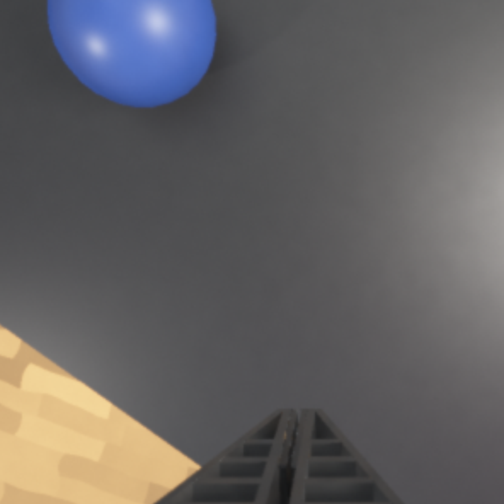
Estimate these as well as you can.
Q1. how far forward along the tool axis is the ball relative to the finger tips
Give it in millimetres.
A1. 109 mm

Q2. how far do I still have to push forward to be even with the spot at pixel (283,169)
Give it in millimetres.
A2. 172 mm

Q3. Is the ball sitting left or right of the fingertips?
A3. left

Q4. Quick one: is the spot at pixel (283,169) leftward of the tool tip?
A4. yes

